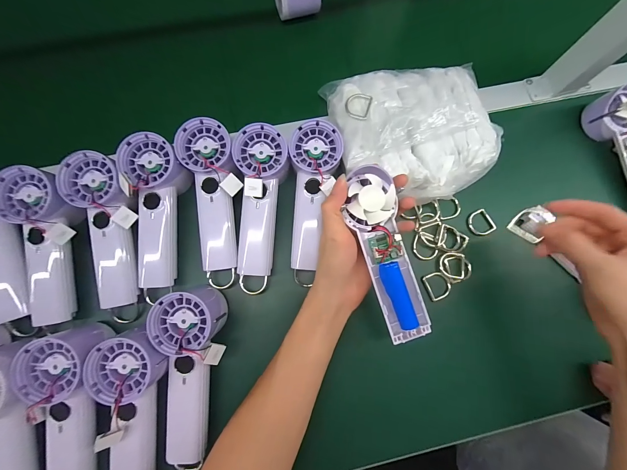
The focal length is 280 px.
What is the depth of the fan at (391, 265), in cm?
27.7
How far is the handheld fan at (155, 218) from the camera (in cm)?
32.6
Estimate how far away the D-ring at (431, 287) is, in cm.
34.4
